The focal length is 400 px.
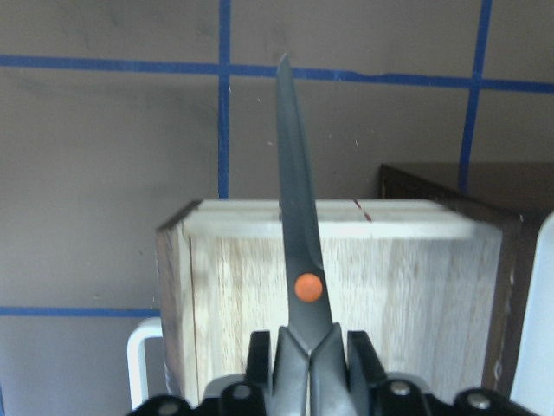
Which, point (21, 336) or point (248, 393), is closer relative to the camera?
point (248, 393)

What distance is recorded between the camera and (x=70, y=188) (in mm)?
381

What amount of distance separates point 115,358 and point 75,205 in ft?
0.547

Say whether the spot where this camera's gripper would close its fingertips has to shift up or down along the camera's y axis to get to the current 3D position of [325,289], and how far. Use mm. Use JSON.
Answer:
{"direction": "up", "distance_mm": 29}

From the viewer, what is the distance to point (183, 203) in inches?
15.41

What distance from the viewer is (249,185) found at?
392 millimetres

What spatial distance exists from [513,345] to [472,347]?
10.0cm

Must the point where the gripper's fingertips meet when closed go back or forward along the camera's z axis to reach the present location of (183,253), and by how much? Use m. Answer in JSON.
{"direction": "forward", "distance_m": 0.071}

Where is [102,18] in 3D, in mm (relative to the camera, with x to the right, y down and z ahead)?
(-153, -167, 350)

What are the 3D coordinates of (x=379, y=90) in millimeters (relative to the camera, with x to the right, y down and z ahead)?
(96, -113, 380)

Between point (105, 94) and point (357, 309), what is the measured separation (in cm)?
28.7

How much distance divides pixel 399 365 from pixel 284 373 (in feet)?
0.644

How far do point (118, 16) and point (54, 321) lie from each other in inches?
11.92

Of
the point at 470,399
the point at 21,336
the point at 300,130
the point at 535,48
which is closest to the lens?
the point at 470,399

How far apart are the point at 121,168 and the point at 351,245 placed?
0.231m

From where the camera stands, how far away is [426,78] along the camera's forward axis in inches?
14.98

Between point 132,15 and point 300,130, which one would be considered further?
point 132,15

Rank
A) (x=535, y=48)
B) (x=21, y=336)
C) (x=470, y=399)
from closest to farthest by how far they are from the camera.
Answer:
(x=470, y=399)
(x=535, y=48)
(x=21, y=336)

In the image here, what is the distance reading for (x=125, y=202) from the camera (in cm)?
38.7

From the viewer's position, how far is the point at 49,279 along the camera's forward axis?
0.399m

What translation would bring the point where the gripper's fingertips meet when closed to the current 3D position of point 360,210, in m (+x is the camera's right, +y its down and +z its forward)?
(0.040, -0.057, 0.095)

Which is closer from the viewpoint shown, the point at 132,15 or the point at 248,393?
the point at 248,393

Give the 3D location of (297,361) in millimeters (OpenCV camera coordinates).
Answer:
(7, 53, 141)

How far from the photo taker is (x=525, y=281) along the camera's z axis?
19.7 centimetres

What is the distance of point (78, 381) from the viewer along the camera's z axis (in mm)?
427

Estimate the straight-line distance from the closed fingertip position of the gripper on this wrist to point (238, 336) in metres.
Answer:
0.151

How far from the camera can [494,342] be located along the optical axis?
21.4 centimetres
